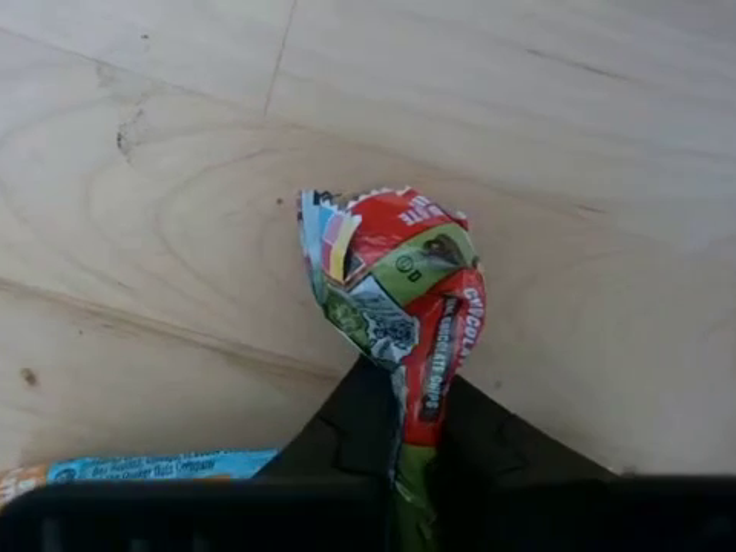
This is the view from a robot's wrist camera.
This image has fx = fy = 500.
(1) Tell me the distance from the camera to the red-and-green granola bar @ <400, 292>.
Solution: 87 millimeters
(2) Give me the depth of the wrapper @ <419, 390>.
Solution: 83 millimeters
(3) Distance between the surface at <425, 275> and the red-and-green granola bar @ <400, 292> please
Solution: 5 millimeters
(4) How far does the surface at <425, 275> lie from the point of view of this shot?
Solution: 86 millimeters
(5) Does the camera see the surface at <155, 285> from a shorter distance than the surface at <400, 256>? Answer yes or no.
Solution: no
